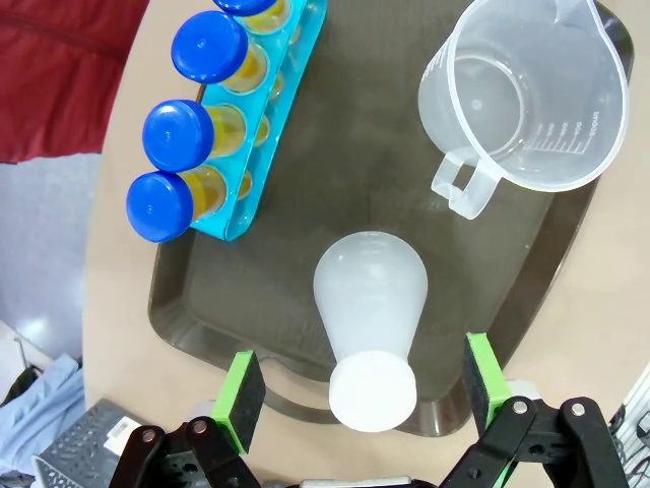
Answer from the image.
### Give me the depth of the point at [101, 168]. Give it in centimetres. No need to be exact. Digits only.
28

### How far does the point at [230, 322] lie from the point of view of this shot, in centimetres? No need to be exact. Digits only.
30

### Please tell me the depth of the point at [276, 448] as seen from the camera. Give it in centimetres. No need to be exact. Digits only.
35

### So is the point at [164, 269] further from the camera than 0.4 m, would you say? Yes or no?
No

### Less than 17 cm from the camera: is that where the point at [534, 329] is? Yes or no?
No

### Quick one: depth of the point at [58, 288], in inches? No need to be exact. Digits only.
56

